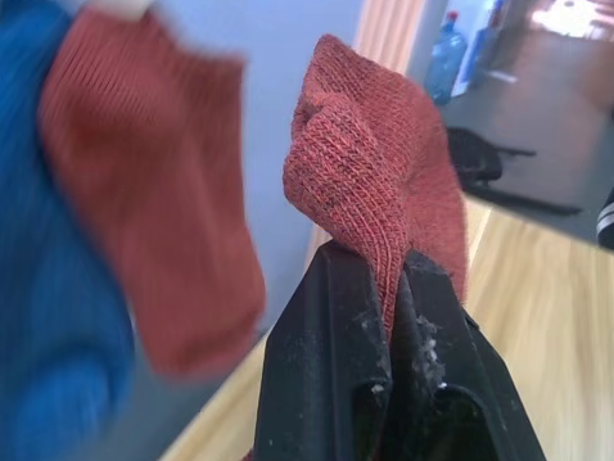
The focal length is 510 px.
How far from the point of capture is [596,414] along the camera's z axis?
0.940 feet

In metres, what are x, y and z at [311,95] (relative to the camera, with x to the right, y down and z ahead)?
(0.001, -0.027, 0.101)

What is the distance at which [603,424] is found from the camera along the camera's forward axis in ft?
0.922

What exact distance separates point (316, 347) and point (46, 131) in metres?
0.085

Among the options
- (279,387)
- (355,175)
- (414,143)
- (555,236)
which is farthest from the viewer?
(555,236)

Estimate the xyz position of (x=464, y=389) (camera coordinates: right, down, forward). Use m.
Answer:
(0.019, 0.019, 0.060)

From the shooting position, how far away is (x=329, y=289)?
0.235 ft

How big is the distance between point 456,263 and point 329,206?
58mm

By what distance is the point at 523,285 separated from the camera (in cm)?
37.7

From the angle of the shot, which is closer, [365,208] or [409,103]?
[365,208]

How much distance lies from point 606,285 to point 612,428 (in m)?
0.144

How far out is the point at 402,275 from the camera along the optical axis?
0.256ft

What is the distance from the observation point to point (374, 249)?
0.079 metres

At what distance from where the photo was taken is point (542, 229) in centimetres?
44.3

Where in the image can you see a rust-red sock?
(150,227)

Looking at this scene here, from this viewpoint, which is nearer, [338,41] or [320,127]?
[320,127]

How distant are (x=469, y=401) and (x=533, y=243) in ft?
1.330

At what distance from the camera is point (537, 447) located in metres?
0.060
